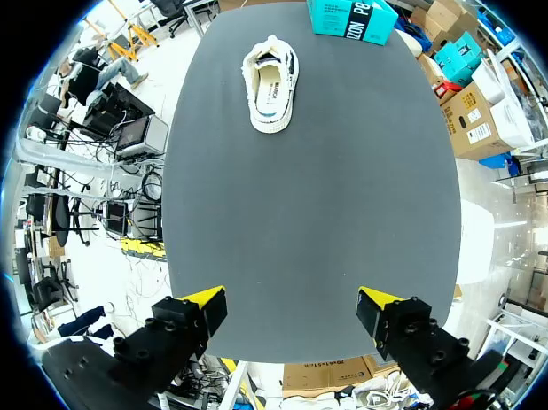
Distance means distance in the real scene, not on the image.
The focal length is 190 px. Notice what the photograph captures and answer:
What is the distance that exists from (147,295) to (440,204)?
184.0cm

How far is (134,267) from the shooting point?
47.03 inches

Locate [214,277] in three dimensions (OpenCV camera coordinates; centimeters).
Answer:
(-11.7, 13.7, 32.6)

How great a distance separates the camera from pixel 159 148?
41.03 inches

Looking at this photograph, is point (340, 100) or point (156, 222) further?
point (156, 222)

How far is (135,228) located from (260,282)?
96.5 centimetres

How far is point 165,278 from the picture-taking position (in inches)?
45.34

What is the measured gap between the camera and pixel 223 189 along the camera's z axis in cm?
33.9

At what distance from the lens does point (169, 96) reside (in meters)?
1.312

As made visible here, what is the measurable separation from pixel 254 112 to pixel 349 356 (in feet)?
1.749

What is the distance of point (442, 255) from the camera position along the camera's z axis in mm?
281

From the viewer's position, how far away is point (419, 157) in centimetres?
30.7

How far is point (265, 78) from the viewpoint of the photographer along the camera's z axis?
1.066ft

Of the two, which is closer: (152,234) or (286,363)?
(286,363)

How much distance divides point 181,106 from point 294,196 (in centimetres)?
35.5

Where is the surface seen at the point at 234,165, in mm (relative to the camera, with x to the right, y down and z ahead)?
(-75, -75, 341)

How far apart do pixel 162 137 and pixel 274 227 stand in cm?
119.3

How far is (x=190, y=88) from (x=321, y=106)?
33.1 centimetres

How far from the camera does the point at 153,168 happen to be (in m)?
1.071

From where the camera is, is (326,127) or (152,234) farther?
(152,234)

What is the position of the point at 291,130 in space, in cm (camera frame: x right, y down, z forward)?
(3.1, -14.3, 33.7)
